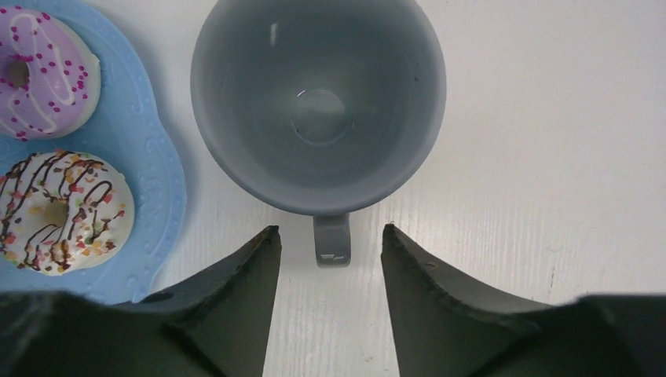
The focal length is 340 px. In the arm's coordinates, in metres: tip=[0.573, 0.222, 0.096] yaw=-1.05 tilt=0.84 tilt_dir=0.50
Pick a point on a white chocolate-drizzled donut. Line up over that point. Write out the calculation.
White chocolate-drizzled donut: pixel (59, 212)
Spot straight below the gripper: (330, 232)
Error right in the picture ~ -0.149 m
Error up in the picture ~ 0.006 m
Picture right, in the arm's axes = (cos(yaw), sin(yaw)) = (cos(-1.05), sin(-1.05)) = (0.498, -0.867)
Picture up, in the arm's axes = (-sin(yaw), cos(yaw)) = (0.867, 0.498)
Move = error right * picture right + error up * picture up = -0.149 * (0.498, -0.867) + 0.006 * (0.867, 0.498) = (-0.069, 0.132) m
Target = tip + move = (0.573, 0.222) + (-0.069, 0.132) = (0.504, 0.354) m
Length of the move = sqrt((-0.069)**2 + 0.132**2) = 0.149 m
Lined up before the move (within 0.02 m)? 0.149 >= 0.02, so no
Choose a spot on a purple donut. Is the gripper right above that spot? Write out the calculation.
Purple donut: pixel (39, 71)
Spot straight below the gripper: (330, 232)
Error right in the picture ~ -0.149 m
Error up in the picture ~ 0.080 m
Picture right, in the arm's axes = (cos(yaw), sin(yaw)) = (cos(-1.05), sin(-1.05)) = (0.498, -0.867)
Picture up, in the arm's axes = (-sin(yaw), cos(yaw)) = (0.867, 0.498)
Move = error right * picture right + error up * picture up = -0.149 * (0.498, -0.867) + 0.080 * (0.867, 0.498) = (-0.005, 0.169) m
Target = tip + move = (0.573, 0.222) + (-0.005, 0.169) = (0.568, 0.391) m
Length of the move = sqrt((-0.005)**2 + 0.169**2) = 0.169 m
Lined up (within 0.02 m)? 0.169 >= 0.02, so no
